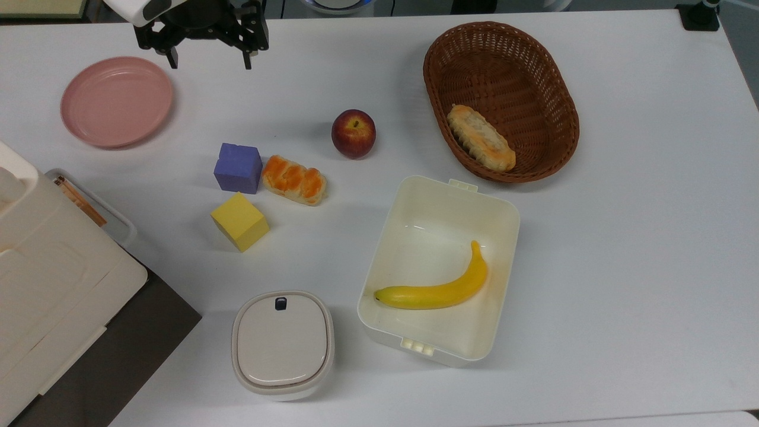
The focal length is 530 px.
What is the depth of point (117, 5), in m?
0.48
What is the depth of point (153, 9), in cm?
49.7
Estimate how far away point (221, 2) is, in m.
0.56
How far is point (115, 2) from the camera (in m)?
0.48
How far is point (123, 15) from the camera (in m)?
0.49
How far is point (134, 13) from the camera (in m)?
0.48
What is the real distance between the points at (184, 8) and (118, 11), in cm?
7.1
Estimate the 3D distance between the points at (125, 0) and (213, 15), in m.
0.10
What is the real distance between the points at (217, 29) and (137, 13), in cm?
13.0
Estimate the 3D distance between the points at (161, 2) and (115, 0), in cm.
3.9
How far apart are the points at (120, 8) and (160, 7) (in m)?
0.04
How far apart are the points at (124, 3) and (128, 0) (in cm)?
0.4
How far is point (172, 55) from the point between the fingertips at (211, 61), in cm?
5.1
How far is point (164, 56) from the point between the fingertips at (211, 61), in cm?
5.8
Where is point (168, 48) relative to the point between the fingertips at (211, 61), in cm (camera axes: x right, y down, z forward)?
-3.7, -0.1, -5.1
